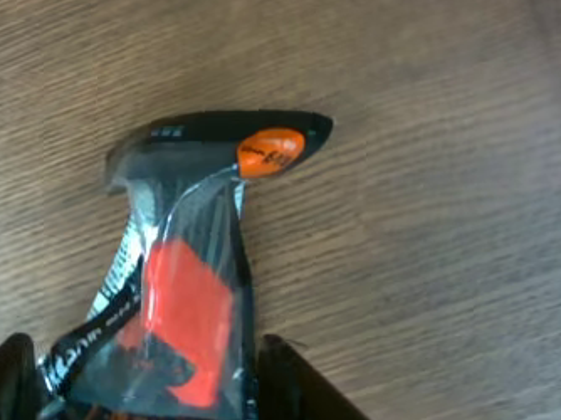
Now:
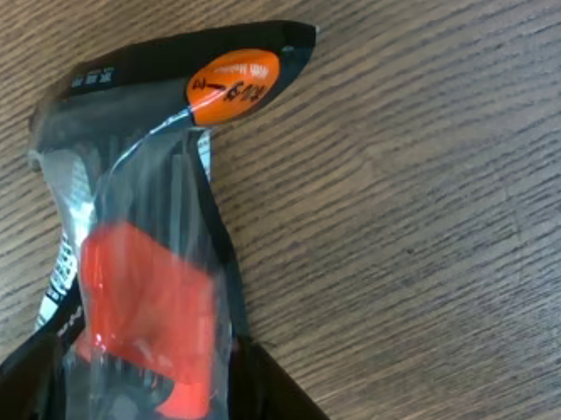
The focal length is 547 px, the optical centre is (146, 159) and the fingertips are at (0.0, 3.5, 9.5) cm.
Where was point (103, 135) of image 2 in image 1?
[172, 174]
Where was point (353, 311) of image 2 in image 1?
[336, 340]
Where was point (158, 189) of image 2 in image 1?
[204, 219]
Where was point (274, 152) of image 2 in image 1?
[290, 206]
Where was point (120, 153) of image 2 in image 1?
[185, 189]
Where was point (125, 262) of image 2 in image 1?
[175, 269]
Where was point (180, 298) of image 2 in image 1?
[209, 304]
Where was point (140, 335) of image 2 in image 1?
[177, 328]
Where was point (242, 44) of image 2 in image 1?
[280, 124]
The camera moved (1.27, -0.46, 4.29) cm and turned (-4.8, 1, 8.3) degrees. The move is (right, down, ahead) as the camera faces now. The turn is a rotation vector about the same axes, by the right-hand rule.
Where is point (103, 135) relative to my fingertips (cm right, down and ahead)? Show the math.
In image 1: (172, 174)
Lens distortion: small
Without the rotation = (172, 174) rotated by (4.8, -1, -8.3) degrees = (161, 125)
Disparity in x = 161 - 103 = 58 px
Pixels from centre = 161 - 146 = 15 px
Depth = (focal length * move right - pixels from centre * move ahead) / disparity = (547 * 1.27 - 15 * 4.29) / 58 = (694.69 - 64.35) / 58 = 630.34 / 58 = 10.9 cm
Right of the camera = (x - centre x) * depth / focal length = (103 - 146) * 10.9 / 547 = -0.9 cm
Down from the camera = (y - centre y) * depth / focal length = (135 - 159) * 10.9 / 547 = -0.5 cm
Offset = (right, down, depth) - fingertips = (-0.9, -0.5, 10.9) - (0.0, 3.5, 9.5) = (-0.9, -4.0, 1.4) cm
Would the fingertips close on that exact spot? no
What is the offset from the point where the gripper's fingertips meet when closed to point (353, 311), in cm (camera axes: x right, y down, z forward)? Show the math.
In image 1: (336, 340)
Lens distortion: small
Without the rotation = (336, 340) rotated by (4.8, -1, -8.3) degrees = (342, 262)
Disparity in y = 262 - 311 = -49 px
Pixels from centre = 262 - 159 = 103 px
Depth = (focal length * move down - pixels from centre * move ahead) / disparity = (547 * (-0.46) - 103 * 4.29) / (-49) = (-251.62 - 441.87) / (-49) = -693.49 / (-49) = 14.2 cm
Right of the camera = (x - centre x) * depth / focal length = (353 - 146) * 14.2 / 547 = 5.4 cm
Down from the camera = (y - centre y) * depth / focal length = (311 - 159) * 14.2 / 547 = 3.9 cm
Offset = (right, down, depth) - fingertips = (5.4, 3.9, 14.2) - (0.0, 3.5, 9.5) = (5.4, 0.4, 4.7) cm
Would the fingertips close on that exact spot? no
